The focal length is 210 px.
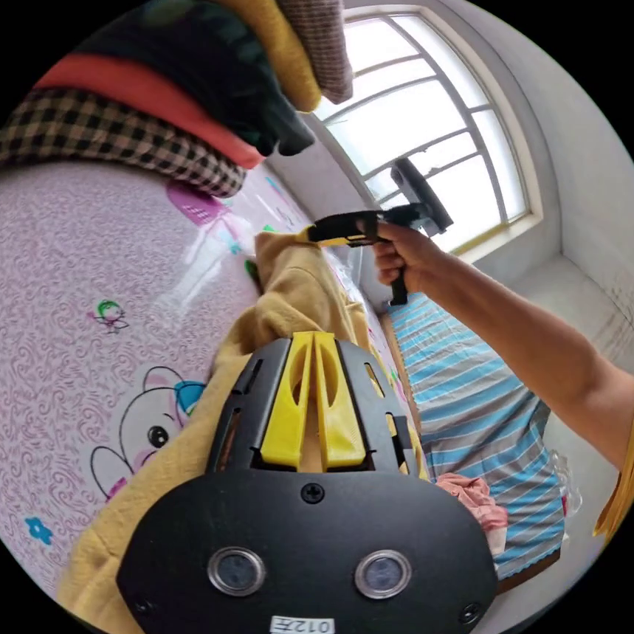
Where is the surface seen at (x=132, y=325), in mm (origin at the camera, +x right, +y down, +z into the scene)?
(-124, 3, 106)

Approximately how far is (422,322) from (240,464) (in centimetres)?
168.8

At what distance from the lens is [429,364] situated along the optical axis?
1.21 meters

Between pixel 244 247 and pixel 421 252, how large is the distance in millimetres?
261

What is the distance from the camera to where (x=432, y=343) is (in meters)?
1.31

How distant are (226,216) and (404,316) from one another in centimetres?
167.1

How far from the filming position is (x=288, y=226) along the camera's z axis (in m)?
0.68

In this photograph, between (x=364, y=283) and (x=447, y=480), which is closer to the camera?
(x=447, y=480)

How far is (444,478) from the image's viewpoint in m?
0.70

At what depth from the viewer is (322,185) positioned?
1360 millimetres

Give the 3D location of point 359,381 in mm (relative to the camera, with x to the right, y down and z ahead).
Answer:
(19, 28, 86)

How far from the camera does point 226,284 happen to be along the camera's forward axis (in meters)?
0.23

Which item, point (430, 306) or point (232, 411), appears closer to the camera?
point (232, 411)

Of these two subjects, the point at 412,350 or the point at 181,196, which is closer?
the point at 181,196

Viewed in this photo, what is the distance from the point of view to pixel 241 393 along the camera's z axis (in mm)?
78

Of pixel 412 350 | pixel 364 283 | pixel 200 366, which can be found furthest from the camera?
pixel 364 283

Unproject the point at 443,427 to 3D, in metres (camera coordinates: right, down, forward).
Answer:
(0.697, 0.579, 0.900)

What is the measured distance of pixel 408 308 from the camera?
5.714ft

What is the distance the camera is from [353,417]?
0.07 m

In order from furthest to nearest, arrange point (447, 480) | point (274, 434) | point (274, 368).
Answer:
point (447, 480)
point (274, 368)
point (274, 434)

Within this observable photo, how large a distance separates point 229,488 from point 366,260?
1803mm

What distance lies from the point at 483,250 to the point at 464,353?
4.220 ft

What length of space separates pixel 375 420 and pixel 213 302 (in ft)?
0.61
